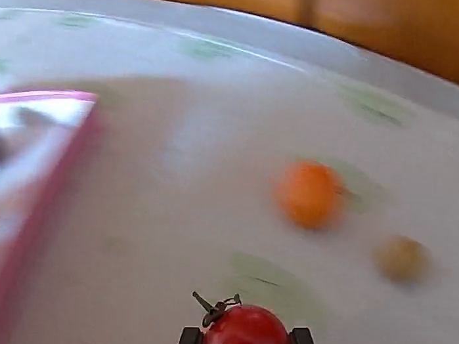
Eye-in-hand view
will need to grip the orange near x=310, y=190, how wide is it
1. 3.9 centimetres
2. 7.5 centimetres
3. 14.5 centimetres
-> 1. 3.9 centimetres
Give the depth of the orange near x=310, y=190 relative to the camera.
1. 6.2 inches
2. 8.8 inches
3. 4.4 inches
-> 2. 8.8 inches
